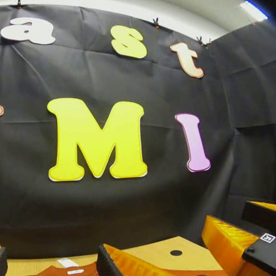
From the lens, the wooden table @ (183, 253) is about 607 mm away.
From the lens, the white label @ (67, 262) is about 498 mm away.
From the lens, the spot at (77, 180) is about 547 mm away.
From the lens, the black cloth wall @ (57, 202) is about 503 mm away.
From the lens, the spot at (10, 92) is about 522 mm away.
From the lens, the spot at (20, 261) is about 437 mm away.
